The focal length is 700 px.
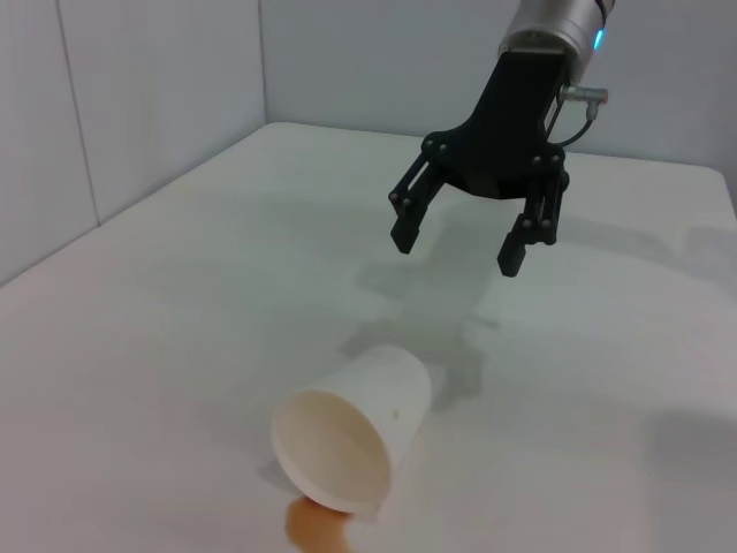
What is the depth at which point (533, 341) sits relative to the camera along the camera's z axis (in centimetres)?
51.7

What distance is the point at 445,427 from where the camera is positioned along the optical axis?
0.431 m

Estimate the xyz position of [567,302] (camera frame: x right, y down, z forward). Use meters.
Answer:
(0.166, 0.018, 0.566)

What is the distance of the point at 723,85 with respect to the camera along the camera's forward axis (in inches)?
31.77

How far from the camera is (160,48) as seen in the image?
0.718 meters

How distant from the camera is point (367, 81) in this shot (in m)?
0.917

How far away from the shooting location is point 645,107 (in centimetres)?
84.2

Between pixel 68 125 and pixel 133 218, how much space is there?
0.113 m

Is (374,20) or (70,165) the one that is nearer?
(70,165)

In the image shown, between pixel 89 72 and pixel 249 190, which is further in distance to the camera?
pixel 249 190

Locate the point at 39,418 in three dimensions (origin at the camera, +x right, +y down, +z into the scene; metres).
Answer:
(-0.195, 0.085, 0.432)

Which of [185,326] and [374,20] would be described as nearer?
[185,326]

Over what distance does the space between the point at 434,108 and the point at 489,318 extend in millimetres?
446

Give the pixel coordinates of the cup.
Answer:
[351,425]

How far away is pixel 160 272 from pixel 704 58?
0.639 metres

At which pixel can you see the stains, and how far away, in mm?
(317, 529), 361 mm

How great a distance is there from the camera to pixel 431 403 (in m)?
0.451

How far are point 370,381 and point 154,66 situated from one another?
19.10 inches

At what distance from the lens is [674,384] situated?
1.557 ft
